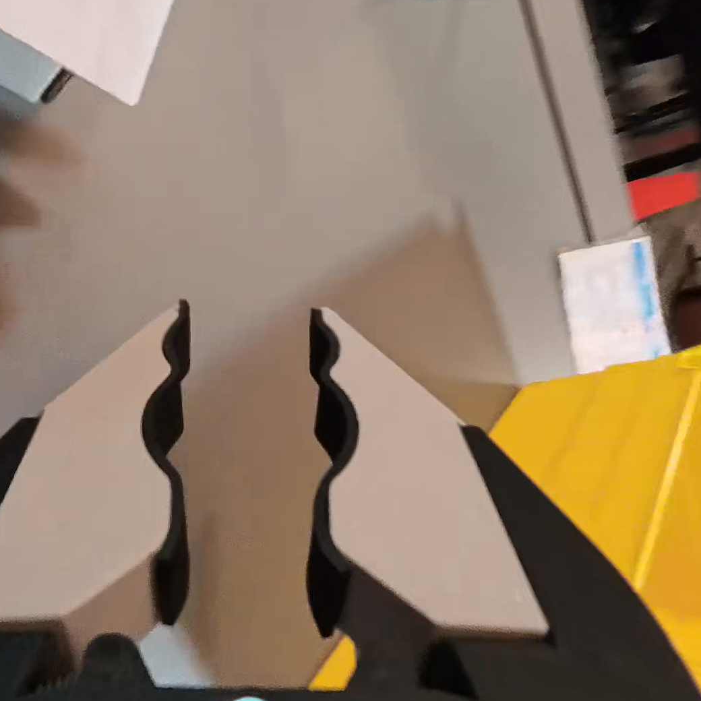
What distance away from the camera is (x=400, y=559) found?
7.2 cm

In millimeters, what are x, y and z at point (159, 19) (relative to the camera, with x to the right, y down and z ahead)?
(-42, -71, 112)

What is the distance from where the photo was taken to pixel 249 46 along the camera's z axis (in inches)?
9.41

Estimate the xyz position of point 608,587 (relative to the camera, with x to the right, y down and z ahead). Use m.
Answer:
(0.030, 0.029, 0.074)

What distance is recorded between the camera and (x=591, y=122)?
2.069 feet

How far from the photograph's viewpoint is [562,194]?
531mm

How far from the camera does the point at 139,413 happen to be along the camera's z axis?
8.9 centimetres

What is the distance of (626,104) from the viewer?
157.53 inches

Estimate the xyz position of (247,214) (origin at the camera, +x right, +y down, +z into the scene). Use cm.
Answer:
(-4.6, -5.7, 22.5)

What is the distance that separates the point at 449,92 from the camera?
1.269 feet

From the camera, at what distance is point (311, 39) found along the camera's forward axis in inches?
10.78

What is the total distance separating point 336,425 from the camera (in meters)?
0.104
